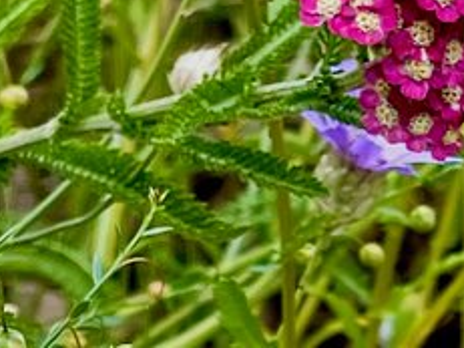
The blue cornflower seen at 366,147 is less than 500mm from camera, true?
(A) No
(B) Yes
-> (B) Yes
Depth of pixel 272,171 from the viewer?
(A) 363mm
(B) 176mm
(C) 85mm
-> (A) 363mm
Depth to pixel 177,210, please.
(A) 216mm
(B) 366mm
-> (B) 366mm
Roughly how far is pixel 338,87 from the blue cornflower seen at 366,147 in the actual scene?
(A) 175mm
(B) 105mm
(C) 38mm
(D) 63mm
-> (D) 63mm
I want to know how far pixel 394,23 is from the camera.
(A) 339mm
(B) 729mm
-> (A) 339mm
